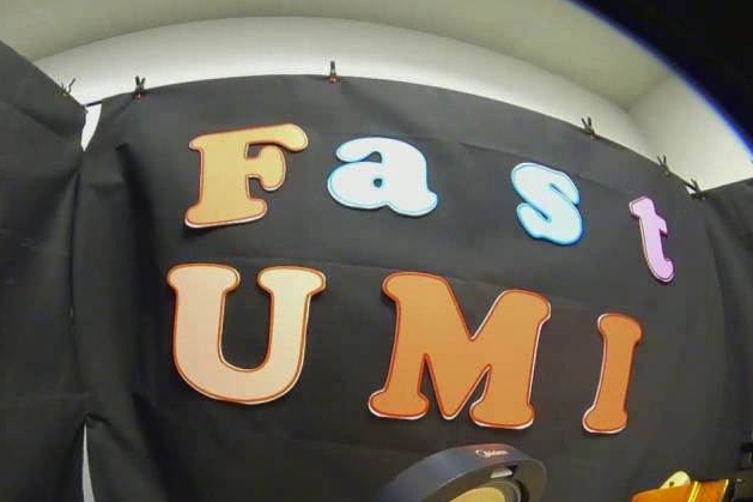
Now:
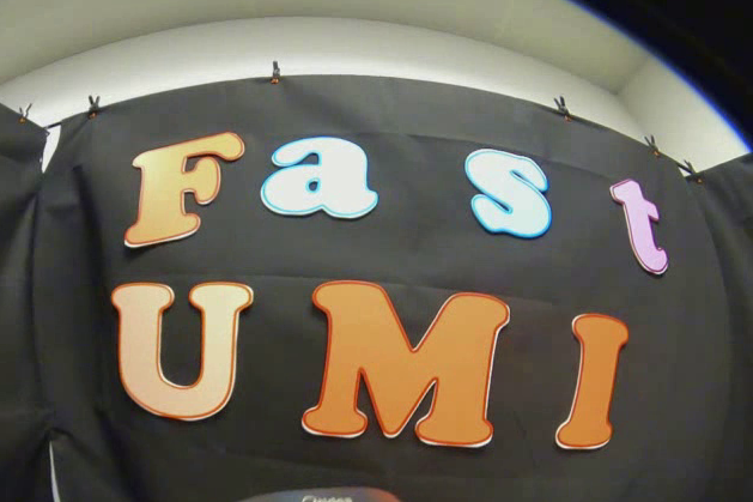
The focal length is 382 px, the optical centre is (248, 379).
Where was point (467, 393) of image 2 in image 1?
[514, 380]
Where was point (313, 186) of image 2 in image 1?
[377, 182]
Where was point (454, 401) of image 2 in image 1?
[503, 387]
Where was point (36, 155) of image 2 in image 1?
[76, 131]
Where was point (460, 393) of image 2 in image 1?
[508, 379]
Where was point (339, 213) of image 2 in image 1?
[403, 210]
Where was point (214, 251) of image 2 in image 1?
[280, 236]
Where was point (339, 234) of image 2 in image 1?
[402, 229]
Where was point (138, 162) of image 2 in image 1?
[196, 144]
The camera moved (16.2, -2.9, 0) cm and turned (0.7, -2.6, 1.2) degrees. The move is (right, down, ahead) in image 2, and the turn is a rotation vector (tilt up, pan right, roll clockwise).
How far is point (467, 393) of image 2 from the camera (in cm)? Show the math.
In image 1: (514, 380)
Lens distortion: too large to triangulate
Depth: about 60.1 cm
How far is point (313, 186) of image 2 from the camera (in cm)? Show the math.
In image 1: (377, 182)
Lens distortion: too large to triangulate
Depth: about 66.7 cm
